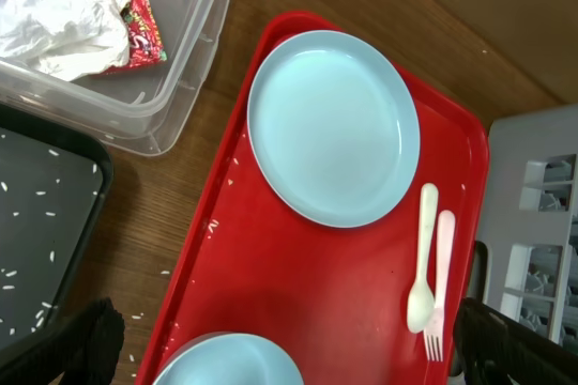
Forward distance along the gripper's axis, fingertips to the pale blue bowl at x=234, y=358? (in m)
Approximately 0.114 meters.

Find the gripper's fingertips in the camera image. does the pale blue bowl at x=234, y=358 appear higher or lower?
The pale blue bowl at x=234, y=358 is lower in the camera image.

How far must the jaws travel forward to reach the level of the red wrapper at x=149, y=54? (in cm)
The red wrapper at x=149, y=54 is 20.7 centimeters ahead.

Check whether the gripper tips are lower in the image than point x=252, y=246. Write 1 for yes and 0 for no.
1.

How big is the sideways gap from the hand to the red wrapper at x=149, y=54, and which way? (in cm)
10.3 centimeters to the left.

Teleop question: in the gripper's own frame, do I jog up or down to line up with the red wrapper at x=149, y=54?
In the gripper's own frame, pointing straight at the red wrapper at x=149, y=54 requires the gripper to move up.

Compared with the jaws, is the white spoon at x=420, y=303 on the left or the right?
The answer is right.

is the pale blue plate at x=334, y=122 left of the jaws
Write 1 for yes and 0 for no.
0

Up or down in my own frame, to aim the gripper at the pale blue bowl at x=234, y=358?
You'd move down.

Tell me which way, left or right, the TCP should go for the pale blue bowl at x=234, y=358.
Pretty sure it's left.

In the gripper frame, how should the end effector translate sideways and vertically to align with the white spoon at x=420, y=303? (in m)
It's 0.137 meters to the right and 0.187 meters down in the gripper's frame.

